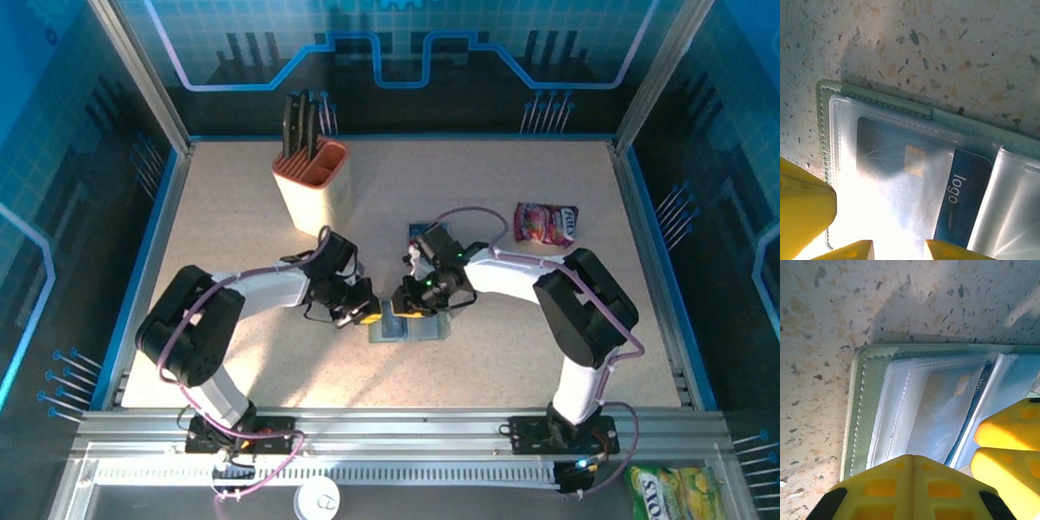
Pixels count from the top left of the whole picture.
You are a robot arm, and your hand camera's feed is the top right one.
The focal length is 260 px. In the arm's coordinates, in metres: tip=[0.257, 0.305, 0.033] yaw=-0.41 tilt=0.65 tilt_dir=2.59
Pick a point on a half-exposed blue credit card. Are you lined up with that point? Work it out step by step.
Half-exposed blue credit card: at (961, 193)
Spot straight below the gripper: (924, 228)
Error right in the picture ≈ 0.015 m
Error up in the picture ≈ 0.022 m
Picture right, in the arm's axes = (cos(yaw), sin(yaw)) = (cos(-0.41), sin(-0.41)) = (0.917, -0.399)
Picture up, in the arm's axes = (-sin(yaw), cos(yaw)) = (0.399, 0.917)
Move = error right · picture right + error up · picture up = 0.015 · (0.917, -0.399) + 0.022 · (0.399, 0.917) = (0.023, 0.014) m
New position = tip + move = (0.257, 0.305) + (0.023, 0.014) = (0.280, 0.319) m
Length of the move = √(0.023² + 0.014²) = 0.027 m
Lined up (within 0.02 m)? 0.027 ≥ 0.02, so no
